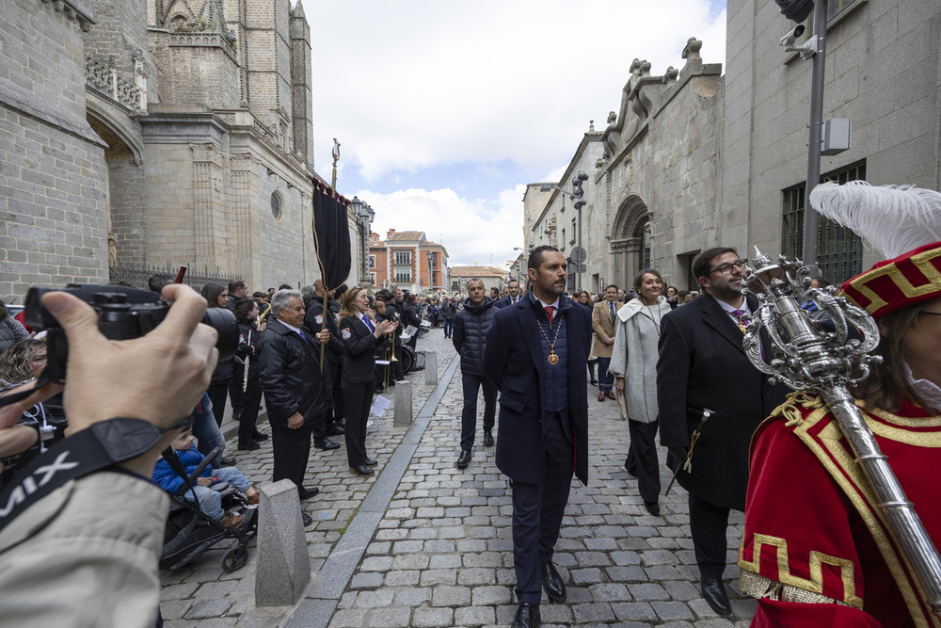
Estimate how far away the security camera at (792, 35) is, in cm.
489.1
